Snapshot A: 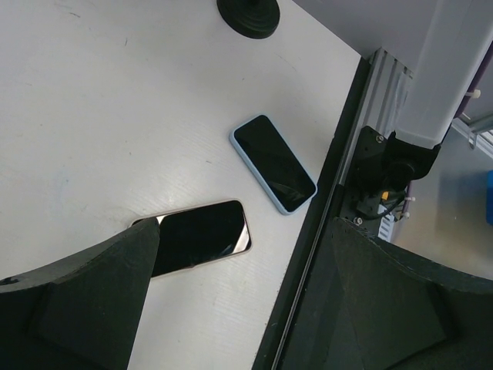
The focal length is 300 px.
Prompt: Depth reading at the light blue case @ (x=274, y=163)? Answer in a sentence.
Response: From the lens, the light blue case @ (x=274, y=163) is about 0.448 m away.

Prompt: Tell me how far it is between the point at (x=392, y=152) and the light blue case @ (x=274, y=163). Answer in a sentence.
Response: The actual distance between the point at (x=392, y=152) and the light blue case @ (x=274, y=163) is close to 0.162 m.

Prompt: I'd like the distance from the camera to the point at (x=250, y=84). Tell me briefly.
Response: The depth of the point at (x=250, y=84) is 0.477 m.

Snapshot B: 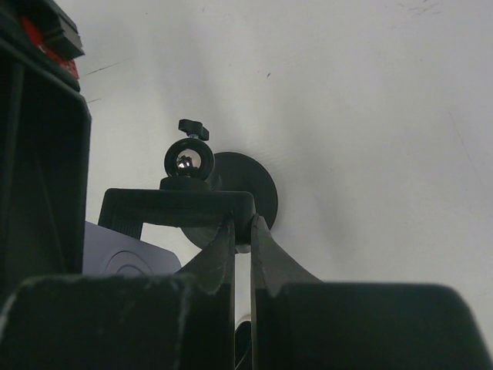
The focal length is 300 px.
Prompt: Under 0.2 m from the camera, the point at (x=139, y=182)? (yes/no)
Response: no

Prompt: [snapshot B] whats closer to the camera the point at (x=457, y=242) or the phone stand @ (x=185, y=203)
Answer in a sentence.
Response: Of the point at (x=457, y=242) and the phone stand @ (x=185, y=203), the lower depth value goes to the phone stand @ (x=185, y=203).

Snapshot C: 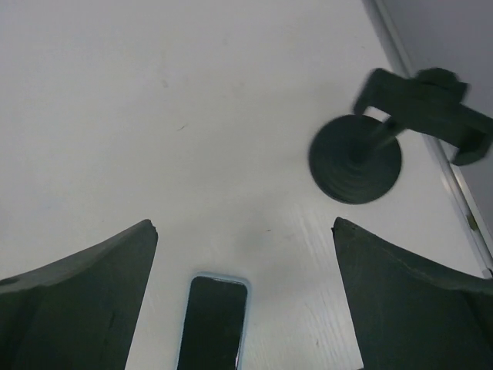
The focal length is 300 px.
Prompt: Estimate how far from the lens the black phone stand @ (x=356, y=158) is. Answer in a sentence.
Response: The distance between the lens and the black phone stand @ (x=356, y=158) is 0.355 m.

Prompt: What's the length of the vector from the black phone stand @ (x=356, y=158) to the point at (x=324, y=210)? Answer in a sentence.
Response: The distance separating the black phone stand @ (x=356, y=158) and the point at (x=324, y=210) is roughly 0.073 m.

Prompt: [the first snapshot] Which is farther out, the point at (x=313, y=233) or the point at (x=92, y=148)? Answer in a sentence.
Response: Of the point at (x=313, y=233) and the point at (x=92, y=148), the one sitting further away is the point at (x=313, y=233).

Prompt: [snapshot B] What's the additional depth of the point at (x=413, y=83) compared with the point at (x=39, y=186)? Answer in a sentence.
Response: Seen from the camera, the point at (x=413, y=83) lies further off than the point at (x=39, y=186) by about 0.263 m.

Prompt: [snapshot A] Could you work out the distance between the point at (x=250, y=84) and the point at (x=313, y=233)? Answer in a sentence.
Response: The actual distance between the point at (x=250, y=84) and the point at (x=313, y=233) is close to 0.253 m.

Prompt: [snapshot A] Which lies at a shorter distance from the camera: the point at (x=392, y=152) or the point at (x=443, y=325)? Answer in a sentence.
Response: Looking at the point at (x=392, y=152) and the point at (x=443, y=325), the camera sits closer to the point at (x=443, y=325).

